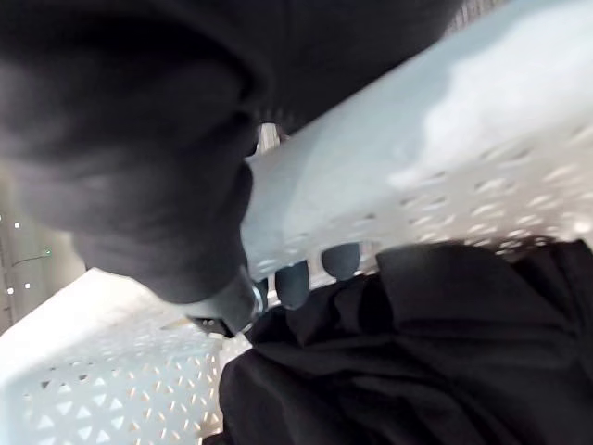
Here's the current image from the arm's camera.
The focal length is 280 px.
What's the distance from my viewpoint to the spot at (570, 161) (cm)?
7.2
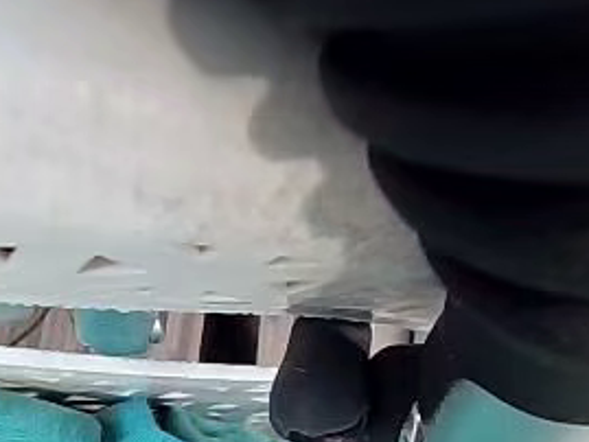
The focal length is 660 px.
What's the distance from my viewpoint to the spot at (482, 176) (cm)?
6.5
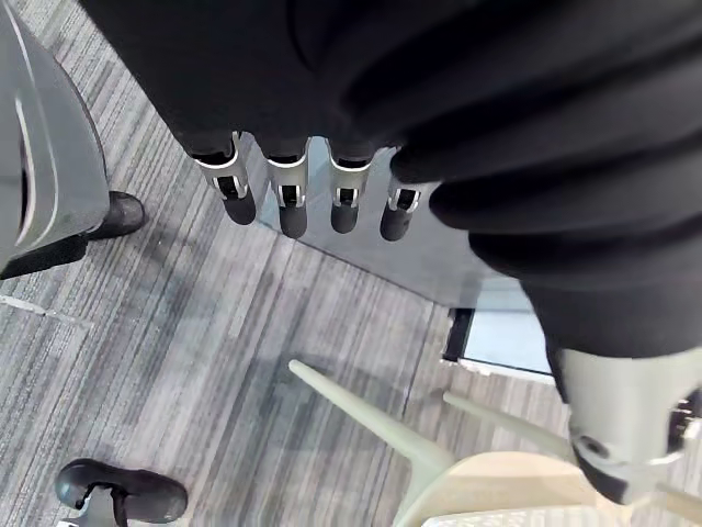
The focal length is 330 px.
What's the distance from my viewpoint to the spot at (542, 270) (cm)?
7.1
